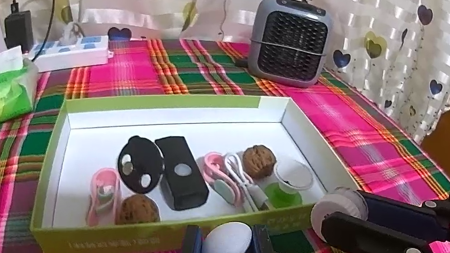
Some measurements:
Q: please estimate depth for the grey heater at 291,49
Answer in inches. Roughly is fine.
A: From where the picture was taken, the grey heater at 291,49 is about 15 in away.
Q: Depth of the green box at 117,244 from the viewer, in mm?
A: The z-distance from the camera to the green box at 117,244 is 159 mm.
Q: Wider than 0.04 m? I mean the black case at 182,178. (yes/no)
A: no
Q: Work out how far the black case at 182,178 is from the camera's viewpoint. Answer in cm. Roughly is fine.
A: The camera is separated from the black case at 182,178 by 20 cm.
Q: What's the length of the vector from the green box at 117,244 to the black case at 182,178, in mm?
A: The vector from the green box at 117,244 to the black case at 182,178 has a length of 69 mm.
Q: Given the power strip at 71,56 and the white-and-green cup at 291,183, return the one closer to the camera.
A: Checking the power strip at 71,56 against the white-and-green cup at 291,183, the one with less depth is the white-and-green cup.
